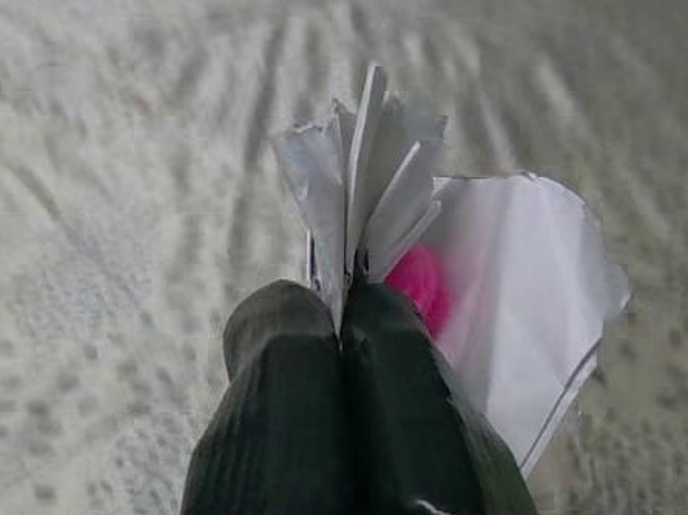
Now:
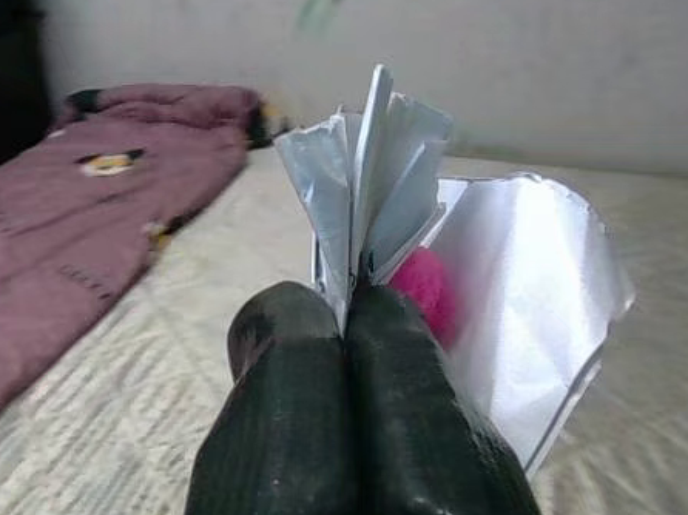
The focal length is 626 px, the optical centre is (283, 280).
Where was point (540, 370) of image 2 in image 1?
moved
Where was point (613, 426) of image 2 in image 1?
[476, 3]
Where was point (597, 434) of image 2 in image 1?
[460, 9]
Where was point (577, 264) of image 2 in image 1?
moved
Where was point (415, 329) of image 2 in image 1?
on the gripper
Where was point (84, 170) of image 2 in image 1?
out of view
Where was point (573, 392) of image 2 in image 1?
on the gripper
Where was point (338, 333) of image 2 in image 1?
on the gripper
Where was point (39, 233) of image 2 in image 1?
out of view
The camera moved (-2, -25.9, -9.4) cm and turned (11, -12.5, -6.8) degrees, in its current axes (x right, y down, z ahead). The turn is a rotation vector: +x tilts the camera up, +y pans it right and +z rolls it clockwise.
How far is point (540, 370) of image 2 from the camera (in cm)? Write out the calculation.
Same point in image 1: it moved, so can't triangulate
Depth by eye ~ 10.5 cm
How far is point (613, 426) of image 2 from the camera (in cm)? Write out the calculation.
Same point in image 1: (476, 3)
Lens distortion: small
With the camera's turn undone = (476, 3) rotated by (-11, 12.5, 6.8) degrees = (648, 150)
Parallax in y = 150 - 426 = -276 px
Pixels from centre = 150 - 280 = -130 px
Depth = (focal length * move down - pixels from centre * move ahead) / parallax = (626 * (-25.9) - (-130) * (-9.4)) / (-276) = (-16213.4 - 1222) / (-276) = -17435.4 / (-276) = 63.2 cm
